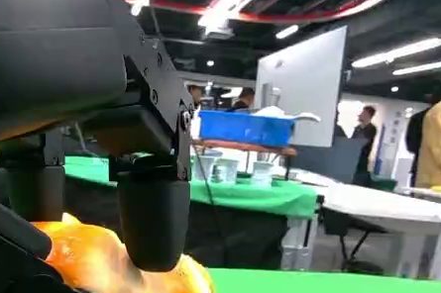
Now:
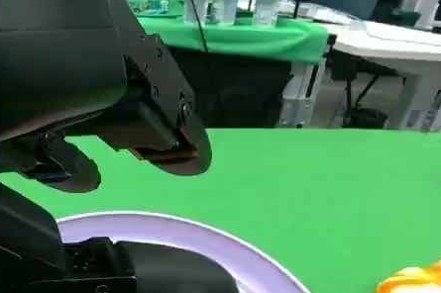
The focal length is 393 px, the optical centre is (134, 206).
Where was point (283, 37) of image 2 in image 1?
[278, 195]
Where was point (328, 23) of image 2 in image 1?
[315, 185]
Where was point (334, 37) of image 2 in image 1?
[322, 197]
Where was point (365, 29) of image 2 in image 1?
[348, 191]
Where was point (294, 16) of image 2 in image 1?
[286, 178]
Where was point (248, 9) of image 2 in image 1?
[245, 171]
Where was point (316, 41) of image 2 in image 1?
[307, 199]
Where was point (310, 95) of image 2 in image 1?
[307, 245]
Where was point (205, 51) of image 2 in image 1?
[211, 204]
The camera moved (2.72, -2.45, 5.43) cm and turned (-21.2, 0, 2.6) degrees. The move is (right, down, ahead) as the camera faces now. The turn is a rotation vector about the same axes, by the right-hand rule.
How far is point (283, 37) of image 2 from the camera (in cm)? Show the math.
Match in image 1: (278, 195)
Lens distortion: small
With the camera's turn undone = (278, 195) rotated by (21.2, 0, -2.6) degrees = (286, 33)
Shift in y = 33 − 37 = -4 px, too small to triangulate
Depth ≈ 78.3 cm
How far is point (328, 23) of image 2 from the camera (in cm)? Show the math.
Match in image 1: (315, 185)
Lens distortion: too large to triangulate
Depth ≈ 117.2 cm
